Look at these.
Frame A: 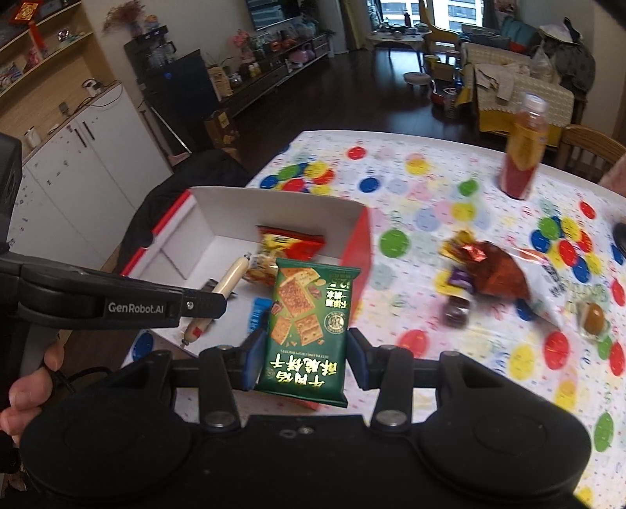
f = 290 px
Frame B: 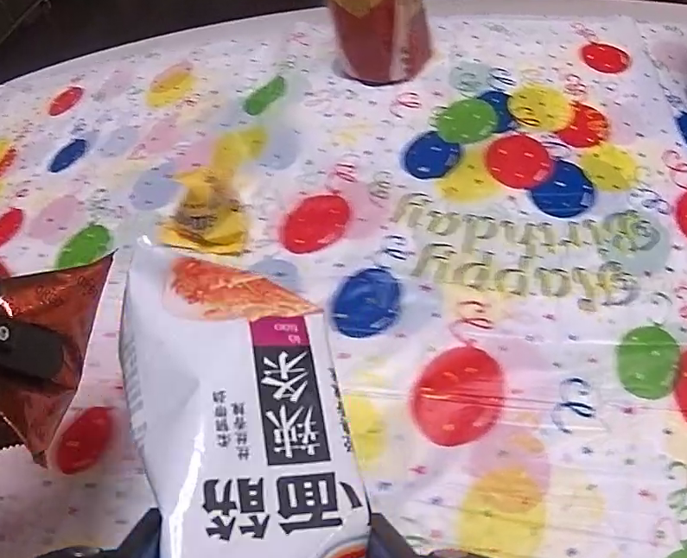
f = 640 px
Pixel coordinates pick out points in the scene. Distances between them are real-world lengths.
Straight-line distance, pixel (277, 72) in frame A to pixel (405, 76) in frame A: 4.5 feet.
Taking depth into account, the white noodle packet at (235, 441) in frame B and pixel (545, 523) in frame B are 0.6 feet apart.
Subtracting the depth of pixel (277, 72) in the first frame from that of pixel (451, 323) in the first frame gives -7.7 feet.
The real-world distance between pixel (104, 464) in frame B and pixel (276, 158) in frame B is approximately 0.8 feet.
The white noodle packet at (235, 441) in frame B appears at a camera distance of 0.4 feet.
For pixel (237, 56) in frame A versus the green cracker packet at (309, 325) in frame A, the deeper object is pixel (237, 56) in frame A.
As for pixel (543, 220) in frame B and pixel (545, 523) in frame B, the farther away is pixel (543, 220) in frame B.
